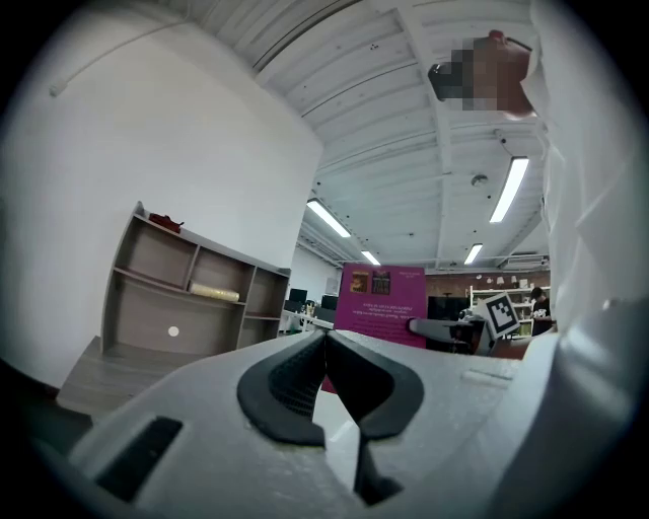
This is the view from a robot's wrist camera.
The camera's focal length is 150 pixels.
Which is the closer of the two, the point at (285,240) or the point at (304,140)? the point at (285,240)
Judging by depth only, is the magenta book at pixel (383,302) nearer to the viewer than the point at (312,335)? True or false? false
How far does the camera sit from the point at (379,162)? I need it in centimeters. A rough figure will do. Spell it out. one hundred seventy-two centimetres
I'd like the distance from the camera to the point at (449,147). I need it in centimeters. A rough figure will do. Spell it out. one hundred seven centimetres
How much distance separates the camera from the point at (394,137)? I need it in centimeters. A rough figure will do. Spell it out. one hundred thirty-five centimetres
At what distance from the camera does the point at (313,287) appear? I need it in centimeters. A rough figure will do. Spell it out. five hundred thirty-eight centimetres
